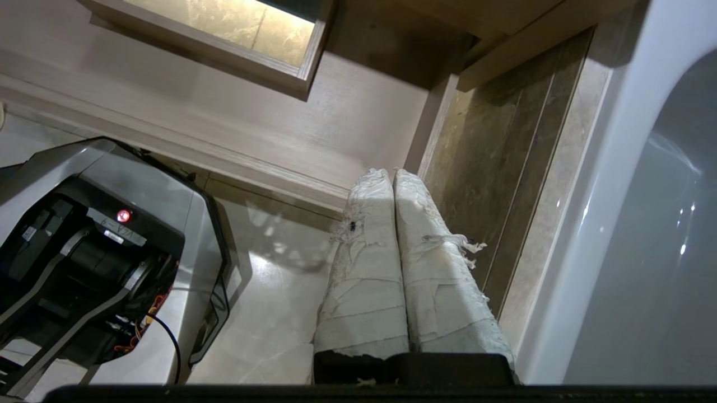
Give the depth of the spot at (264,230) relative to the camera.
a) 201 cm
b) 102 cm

b

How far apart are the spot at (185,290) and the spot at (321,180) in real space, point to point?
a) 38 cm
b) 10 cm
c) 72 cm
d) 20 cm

a

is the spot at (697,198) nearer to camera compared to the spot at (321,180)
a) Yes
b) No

b

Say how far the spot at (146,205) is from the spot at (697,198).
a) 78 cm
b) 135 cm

b

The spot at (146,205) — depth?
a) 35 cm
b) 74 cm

b

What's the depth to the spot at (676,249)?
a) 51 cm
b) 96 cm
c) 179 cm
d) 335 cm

b

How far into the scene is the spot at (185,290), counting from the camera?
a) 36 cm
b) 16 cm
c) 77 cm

c

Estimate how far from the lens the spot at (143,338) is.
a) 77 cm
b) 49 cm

a

